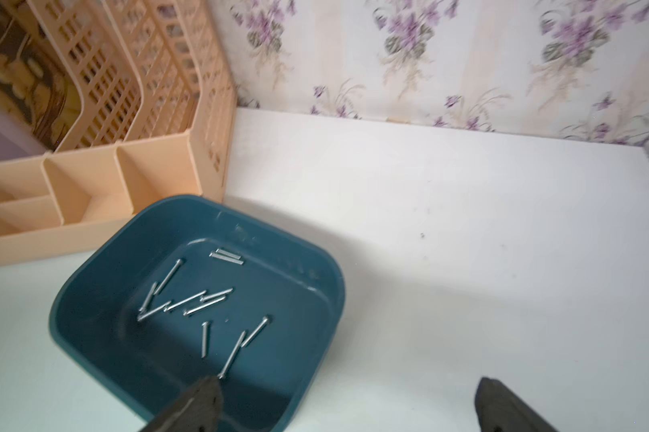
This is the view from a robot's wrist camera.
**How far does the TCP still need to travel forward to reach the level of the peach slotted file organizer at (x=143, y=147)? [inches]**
Around 10.4 in to go.

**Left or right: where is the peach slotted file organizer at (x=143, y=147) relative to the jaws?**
I'd say left.

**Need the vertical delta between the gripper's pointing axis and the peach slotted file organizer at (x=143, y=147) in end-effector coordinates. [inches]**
1.4 in up.

